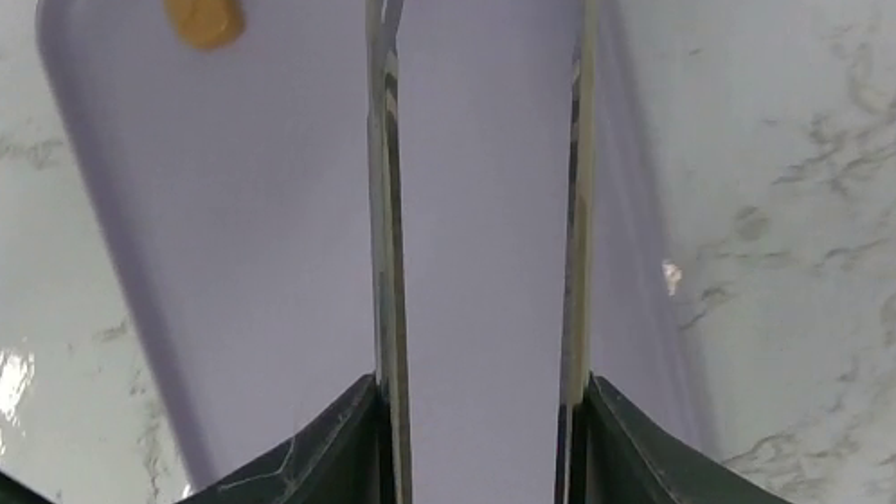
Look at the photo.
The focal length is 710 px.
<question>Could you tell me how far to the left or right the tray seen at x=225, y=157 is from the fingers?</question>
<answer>Should be 107 mm left.</answer>
